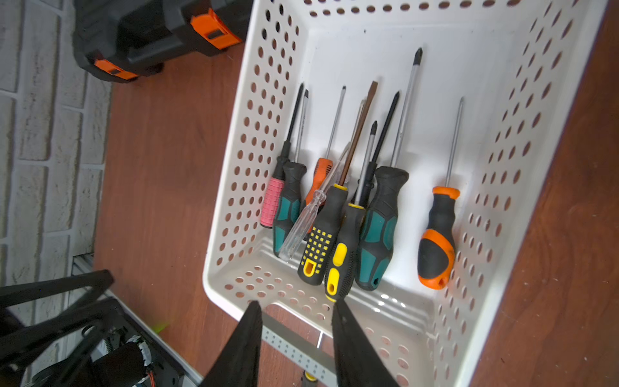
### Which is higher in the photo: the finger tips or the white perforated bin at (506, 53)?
the white perforated bin at (506, 53)

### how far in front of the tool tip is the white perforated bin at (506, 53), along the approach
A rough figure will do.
5 inches

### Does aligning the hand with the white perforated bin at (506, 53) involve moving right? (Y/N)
Y

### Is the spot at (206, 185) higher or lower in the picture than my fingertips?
higher

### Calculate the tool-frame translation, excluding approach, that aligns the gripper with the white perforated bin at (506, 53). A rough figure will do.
right 7 inches and up 4 inches

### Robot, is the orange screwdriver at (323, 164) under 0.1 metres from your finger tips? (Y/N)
N

